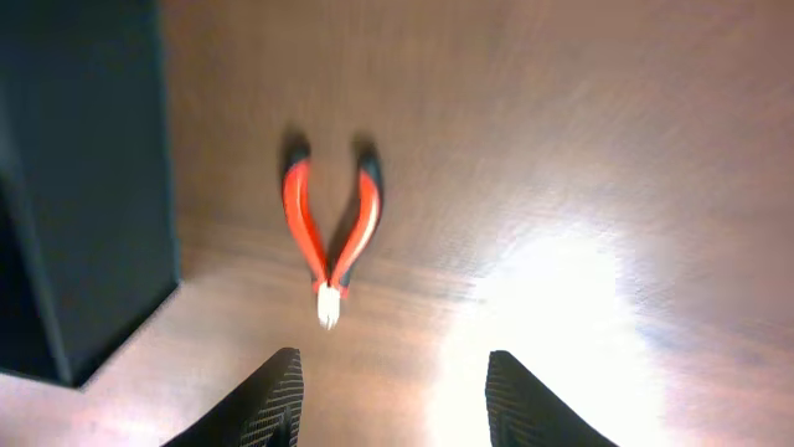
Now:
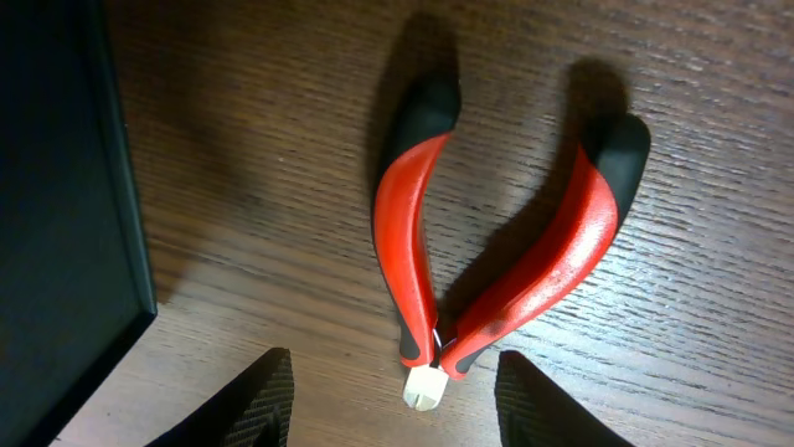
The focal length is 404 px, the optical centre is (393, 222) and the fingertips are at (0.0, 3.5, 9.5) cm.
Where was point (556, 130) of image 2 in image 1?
[351, 165]
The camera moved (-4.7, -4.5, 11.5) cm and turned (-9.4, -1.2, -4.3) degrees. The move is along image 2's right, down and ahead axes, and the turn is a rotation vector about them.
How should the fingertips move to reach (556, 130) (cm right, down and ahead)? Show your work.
Same point in image 1: (351, 165)
Lens distortion: small
With the camera's turn undone = (351, 165) rotated by (9.4, 1.2, 4.3) degrees = (365, 93)
Shift in x = 365 − 556 = -191 px
Pixels from centre = 365 − 393 = -28 px
Depth = (focal length × move right − pixels from centre × move ahead) ÷ shift = (404 × (-4.7) − (-28) × 11.5) ÷ (-191) = (-1898.8 − (-322)) ÷ (-191) = -1576.8 ÷ (-191) = 8.3 cm
Right of the camera = (x − centre x) × depth ÷ focal length = (556 − 393) × 8.3 ÷ 404 = 3.3 cm
Down from the camera = (y − centre y) × depth ÷ focal length = (130 − 222) × 8.3 ÷ 404 = -1.9 cm
From the fingertips = (right, down, depth) − fingertips = (3.3, -1.9, 8.3) − (0.0, 3.5, 9.5) = (3.3, -5.4, -1.2) cm
Would closing now pinch that exact spot? no
